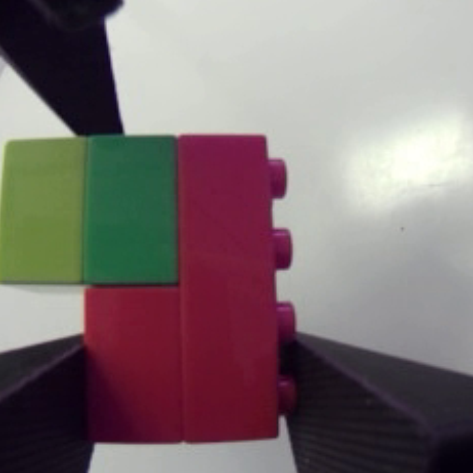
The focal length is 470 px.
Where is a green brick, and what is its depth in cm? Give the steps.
Pixel: (132, 211)
Edges: (131, 138), (131, 283)
Apparent span = 283 - 138 = 145 px
Real span ≈ 2.7 cm
Distance = focal length * real span / apparent span = 470 * 2.7 / 145 = 8.8 cm
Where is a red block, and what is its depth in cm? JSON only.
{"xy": [132, 314], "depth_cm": 8.1}
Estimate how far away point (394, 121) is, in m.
0.24
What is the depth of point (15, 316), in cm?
42.4
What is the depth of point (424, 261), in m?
0.20
